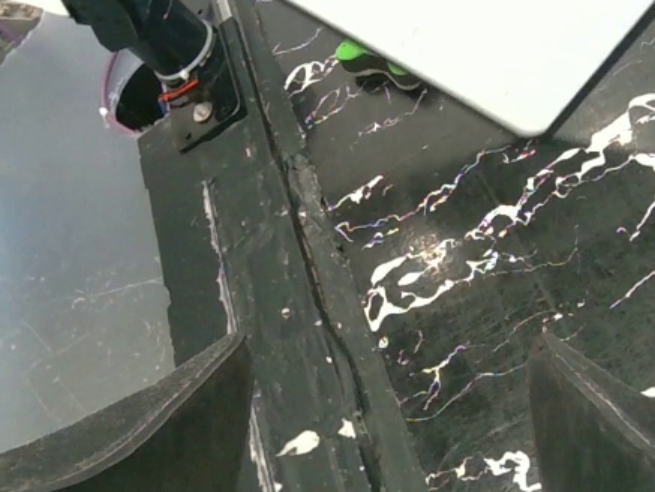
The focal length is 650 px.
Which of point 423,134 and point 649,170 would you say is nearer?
point 649,170

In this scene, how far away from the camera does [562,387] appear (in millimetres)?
114

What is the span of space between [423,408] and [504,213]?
4.89 inches

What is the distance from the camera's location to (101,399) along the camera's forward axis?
508 millimetres

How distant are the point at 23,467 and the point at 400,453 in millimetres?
307

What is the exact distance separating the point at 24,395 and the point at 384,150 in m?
0.363

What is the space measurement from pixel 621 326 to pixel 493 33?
0.538 feet

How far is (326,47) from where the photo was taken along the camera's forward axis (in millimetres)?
527

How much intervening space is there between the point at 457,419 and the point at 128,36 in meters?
0.388

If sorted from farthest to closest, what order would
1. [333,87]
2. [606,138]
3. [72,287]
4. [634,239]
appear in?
1. [72,287]
2. [333,87]
3. [606,138]
4. [634,239]

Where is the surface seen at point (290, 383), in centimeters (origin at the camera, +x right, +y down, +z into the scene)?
(-2.3, 8.8, 42.1)

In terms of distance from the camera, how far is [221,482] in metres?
0.127

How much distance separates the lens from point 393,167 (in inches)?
17.38

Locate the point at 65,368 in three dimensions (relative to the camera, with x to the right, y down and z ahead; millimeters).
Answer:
(-210, 99, 547)

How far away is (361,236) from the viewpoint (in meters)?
0.434

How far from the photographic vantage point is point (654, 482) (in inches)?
2.90

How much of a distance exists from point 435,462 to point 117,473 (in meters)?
0.292

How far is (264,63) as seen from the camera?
56.1cm

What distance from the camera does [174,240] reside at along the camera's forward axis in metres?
0.533

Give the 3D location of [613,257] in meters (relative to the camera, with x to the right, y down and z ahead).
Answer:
(0.154, 0.006, 0.334)

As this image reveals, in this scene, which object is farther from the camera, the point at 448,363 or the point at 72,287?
the point at 72,287

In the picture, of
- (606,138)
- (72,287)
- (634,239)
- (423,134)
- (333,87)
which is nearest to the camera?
(634,239)

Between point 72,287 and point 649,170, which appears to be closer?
point 649,170
